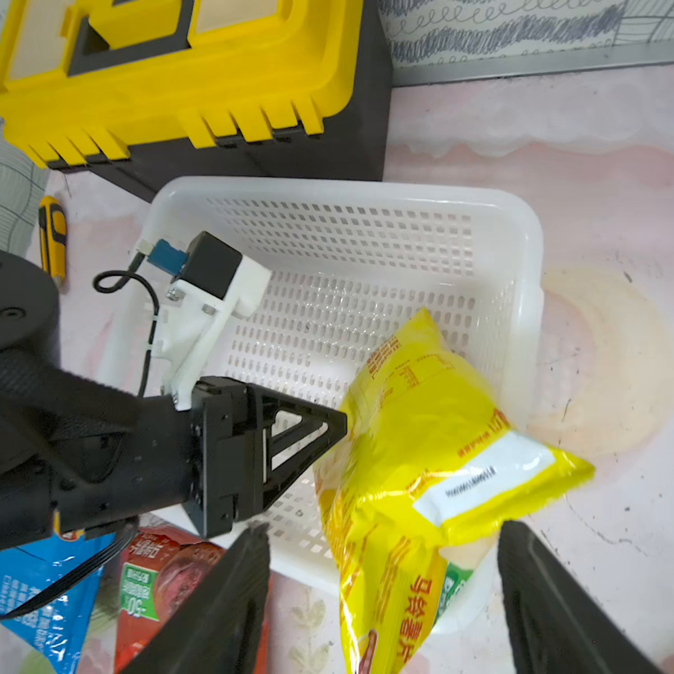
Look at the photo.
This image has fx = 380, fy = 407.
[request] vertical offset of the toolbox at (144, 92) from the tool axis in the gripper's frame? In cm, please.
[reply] 11.1 up
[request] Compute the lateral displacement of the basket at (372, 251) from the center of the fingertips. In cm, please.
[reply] 1.0 left
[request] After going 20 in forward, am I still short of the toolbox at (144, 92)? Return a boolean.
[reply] False
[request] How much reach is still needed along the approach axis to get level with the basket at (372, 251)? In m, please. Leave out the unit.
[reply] 0.281
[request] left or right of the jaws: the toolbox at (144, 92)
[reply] left
